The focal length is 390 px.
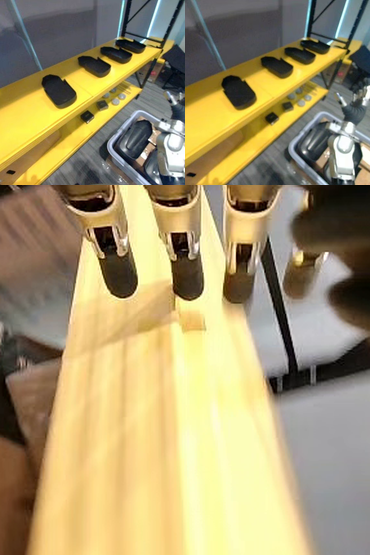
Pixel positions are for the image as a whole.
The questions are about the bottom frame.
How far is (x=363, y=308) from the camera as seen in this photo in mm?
59

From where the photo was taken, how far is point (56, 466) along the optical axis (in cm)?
11.6

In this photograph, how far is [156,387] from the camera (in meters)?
0.12

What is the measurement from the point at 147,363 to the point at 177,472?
4.2 centimetres

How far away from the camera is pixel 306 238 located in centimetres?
6.2

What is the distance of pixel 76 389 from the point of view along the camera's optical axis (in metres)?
0.13

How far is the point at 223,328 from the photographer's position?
0.503 ft

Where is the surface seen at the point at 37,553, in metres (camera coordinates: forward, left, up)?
(0.101, 0.037, -0.046)

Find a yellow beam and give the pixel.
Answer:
[164,470]

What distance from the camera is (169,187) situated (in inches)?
3.89

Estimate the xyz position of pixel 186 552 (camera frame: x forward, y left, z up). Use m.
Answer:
(0.087, -0.001, -0.040)

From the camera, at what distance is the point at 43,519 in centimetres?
10.7
